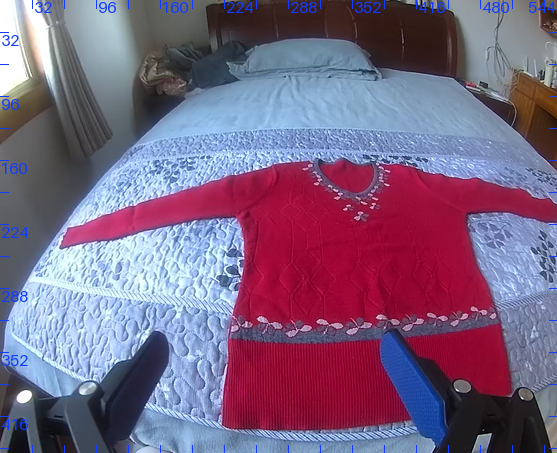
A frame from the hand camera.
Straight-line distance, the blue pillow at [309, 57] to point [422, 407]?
158.8 cm
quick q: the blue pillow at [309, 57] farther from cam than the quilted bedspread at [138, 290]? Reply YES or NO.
YES
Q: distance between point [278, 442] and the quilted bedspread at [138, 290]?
30.7 cm
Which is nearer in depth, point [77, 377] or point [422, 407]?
Point [422, 407]
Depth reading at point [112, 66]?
124.1 cm
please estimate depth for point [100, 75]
115.4 cm
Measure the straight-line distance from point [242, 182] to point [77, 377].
51.5 cm
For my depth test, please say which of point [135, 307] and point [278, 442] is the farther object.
Point [135, 307]
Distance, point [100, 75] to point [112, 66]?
14.7 cm
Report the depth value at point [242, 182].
59.5 cm
